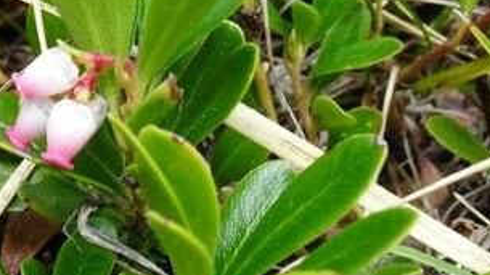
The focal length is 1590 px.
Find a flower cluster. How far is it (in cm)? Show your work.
Location: (57, 113)
Opposite edges: (55, 47), (58, 166)
Size in pixels = √((58 - 55)² + (166 - 47)²) = 119 px
Actual size ≈ 1.1 cm
Depth = focal length × actual size / size in pixels = 1590 × 1.1 / 119 = 14.7 cm
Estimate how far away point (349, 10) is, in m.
0.176
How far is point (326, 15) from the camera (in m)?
0.175
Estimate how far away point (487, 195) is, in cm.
18.1
